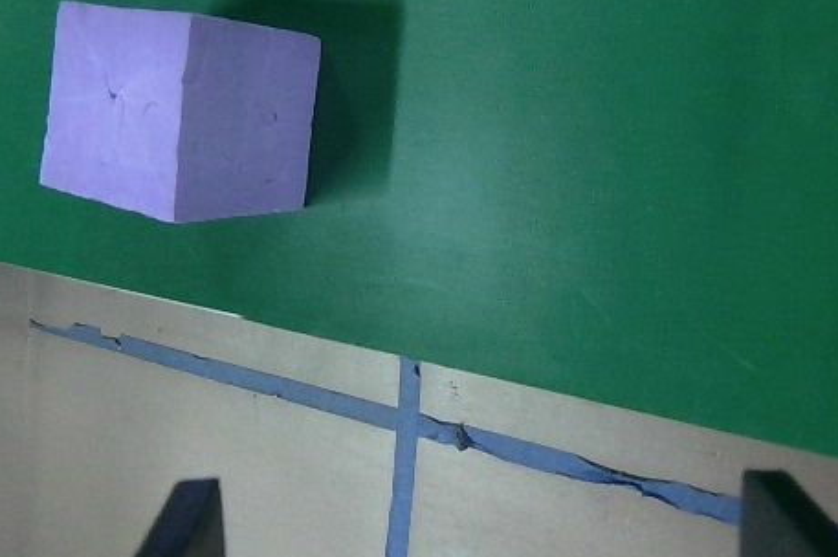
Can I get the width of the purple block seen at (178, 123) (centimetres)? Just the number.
8.3
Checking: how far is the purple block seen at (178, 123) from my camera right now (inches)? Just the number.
9.5
